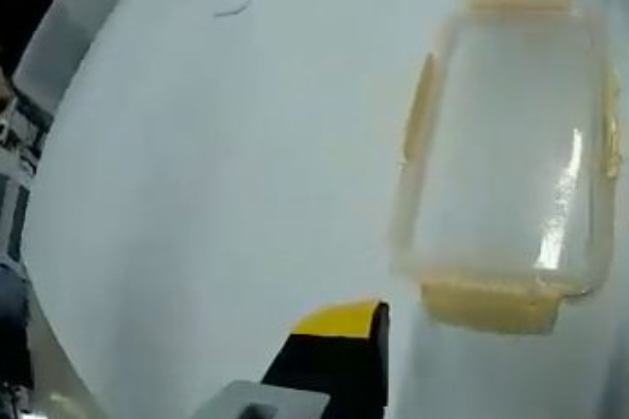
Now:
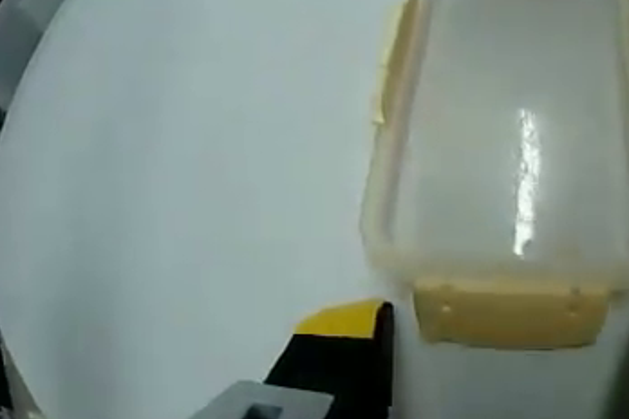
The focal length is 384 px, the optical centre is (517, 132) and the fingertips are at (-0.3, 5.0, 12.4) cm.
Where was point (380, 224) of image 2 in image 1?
[402, 237]
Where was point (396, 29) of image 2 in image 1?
[416, 93]
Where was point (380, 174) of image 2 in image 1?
[403, 201]
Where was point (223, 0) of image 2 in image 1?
[271, 37]
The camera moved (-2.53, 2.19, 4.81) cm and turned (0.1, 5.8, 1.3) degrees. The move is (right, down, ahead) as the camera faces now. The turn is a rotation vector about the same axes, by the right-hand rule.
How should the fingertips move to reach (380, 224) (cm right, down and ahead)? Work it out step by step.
Match in image 1: (402, 237)
Lens distortion: too large to triangulate
Depth by eye ≈ 13.6 cm
Right of the camera ≈ -5.2 cm
Down from the camera ≈ 3.5 cm
From the fingertips = (right, down, depth) − fingertips = (-5.2, 3.5, 13.6) − (-0.3, 5.0, 12.4) = (-4.9, -1.5, 1.2) cm
Between the fingers? maybe
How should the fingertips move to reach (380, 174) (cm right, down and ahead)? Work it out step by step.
Match in image 1: (403, 201)
Lens distortion: too large to triangulate
Depth by eye ≈ 14.6 cm
Right of the camera ≈ -5.5 cm
Down from the camera ≈ 1.7 cm
From the fingertips = (right, down, depth) − fingertips = (-5.5, 1.7, 14.6) − (-0.3, 5.0, 12.4) = (-5.2, -3.3, 2.2) cm
Between the fingers? no
